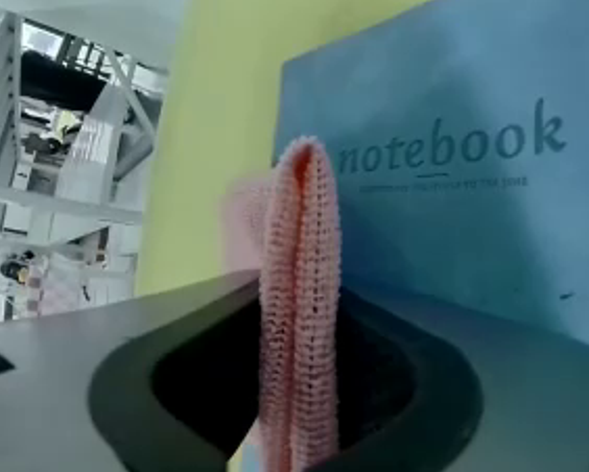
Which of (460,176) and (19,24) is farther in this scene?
(19,24)

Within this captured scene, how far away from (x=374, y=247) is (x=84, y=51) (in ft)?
14.061

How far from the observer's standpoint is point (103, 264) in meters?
3.115

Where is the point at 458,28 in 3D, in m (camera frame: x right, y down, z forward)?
(0.051, -0.059, 0.074)

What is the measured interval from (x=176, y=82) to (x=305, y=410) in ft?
0.959

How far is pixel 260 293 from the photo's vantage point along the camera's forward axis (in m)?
0.109

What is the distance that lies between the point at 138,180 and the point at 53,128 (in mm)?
3474

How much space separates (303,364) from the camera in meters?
0.110

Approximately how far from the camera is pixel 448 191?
0.084m

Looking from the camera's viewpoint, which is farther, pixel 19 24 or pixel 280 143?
pixel 19 24

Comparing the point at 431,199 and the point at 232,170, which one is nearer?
the point at 431,199

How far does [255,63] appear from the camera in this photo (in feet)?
0.580

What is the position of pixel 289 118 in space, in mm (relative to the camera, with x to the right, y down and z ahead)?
(-2, -50, 129)

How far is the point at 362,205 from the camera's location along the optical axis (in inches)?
4.08

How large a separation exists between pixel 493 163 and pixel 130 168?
8.288 ft

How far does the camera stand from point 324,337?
0.356ft

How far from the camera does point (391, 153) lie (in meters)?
0.095

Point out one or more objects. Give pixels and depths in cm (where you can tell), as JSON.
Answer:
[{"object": "blue notebook", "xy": [544, 189]}, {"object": "pink knitted cloth", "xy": [297, 264], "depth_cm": 10.4}]
